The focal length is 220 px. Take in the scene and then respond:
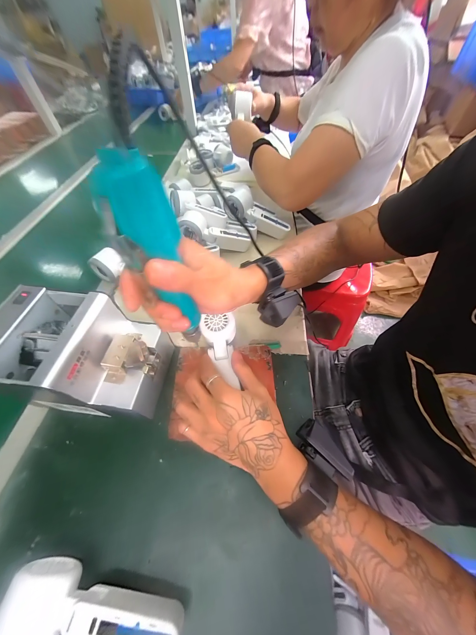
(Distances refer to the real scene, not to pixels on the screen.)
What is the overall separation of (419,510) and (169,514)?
0.394 metres

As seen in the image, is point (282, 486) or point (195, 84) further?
point (195, 84)

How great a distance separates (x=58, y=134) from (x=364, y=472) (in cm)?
172.8

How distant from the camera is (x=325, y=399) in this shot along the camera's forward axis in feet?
1.443

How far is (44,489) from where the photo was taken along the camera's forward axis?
277 millimetres

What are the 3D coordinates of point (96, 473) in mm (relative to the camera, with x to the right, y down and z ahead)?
(-191, 211, 292)

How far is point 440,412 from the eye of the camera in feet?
0.864

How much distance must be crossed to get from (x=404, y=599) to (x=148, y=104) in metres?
2.043

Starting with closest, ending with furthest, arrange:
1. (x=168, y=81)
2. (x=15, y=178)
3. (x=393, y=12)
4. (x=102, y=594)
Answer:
(x=102, y=594) → (x=393, y=12) → (x=15, y=178) → (x=168, y=81)

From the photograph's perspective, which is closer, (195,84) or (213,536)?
(213,536)

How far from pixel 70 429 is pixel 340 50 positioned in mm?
827

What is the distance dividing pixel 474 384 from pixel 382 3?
63.1 centimetres

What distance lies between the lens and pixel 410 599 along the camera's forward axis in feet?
0.592

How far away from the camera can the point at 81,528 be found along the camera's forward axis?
254 mm

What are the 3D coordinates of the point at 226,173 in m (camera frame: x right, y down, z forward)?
(-0.040, -0.496, 0.743)

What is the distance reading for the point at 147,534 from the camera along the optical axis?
0.253 m

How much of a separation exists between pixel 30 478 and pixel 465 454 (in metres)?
0.533

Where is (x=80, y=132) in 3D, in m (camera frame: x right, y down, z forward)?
(-0.813, -0.960, 1.117)

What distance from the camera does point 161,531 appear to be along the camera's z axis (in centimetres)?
25.7

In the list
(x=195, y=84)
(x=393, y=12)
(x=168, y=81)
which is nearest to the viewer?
(x=393, y=12)

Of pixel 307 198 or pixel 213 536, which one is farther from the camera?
pixel 307 198

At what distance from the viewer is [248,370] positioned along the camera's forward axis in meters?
0.289

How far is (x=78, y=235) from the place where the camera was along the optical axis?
723mm
